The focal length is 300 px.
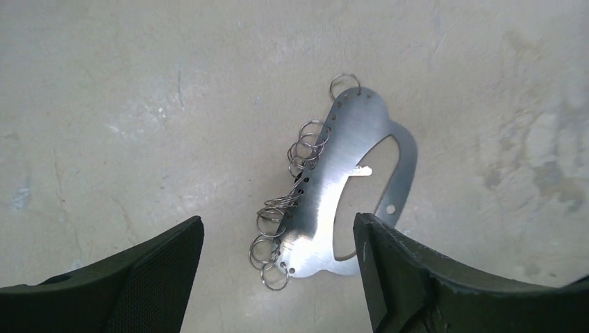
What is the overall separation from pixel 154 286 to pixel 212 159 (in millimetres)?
140

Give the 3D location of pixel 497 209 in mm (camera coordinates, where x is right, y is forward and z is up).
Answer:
(157, 234, -32)

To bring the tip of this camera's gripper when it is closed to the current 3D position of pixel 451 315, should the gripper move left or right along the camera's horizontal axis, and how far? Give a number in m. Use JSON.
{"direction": "right", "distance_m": 0.042}

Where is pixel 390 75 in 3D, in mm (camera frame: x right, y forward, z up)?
(70, 229, 72)

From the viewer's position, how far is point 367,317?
233mm

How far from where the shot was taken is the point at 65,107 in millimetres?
223

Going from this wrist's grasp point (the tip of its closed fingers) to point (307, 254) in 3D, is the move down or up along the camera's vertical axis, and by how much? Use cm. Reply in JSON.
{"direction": "down", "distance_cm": 4.1}

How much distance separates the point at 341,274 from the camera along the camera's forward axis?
23.1 centimetres

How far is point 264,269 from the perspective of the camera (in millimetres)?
229

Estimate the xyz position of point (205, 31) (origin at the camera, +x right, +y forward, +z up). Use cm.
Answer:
(-7.1, 22.5, 10.4)

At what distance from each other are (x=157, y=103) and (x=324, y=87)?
12.8cm

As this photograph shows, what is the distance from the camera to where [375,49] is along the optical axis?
228 millimetres

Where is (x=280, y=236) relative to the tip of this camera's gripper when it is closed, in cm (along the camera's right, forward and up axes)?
(-0.7, 8.1, -2.8)

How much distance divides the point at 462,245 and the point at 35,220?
12.99 inches

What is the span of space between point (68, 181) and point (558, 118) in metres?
0.384

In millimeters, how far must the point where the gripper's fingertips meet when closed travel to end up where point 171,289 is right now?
59

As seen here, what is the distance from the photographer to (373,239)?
0.130m

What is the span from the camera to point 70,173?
224 mm

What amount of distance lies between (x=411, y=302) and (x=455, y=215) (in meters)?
0.171

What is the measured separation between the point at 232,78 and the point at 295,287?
0.167m

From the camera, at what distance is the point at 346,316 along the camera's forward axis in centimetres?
23.2

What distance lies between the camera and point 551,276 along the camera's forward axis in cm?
23.6
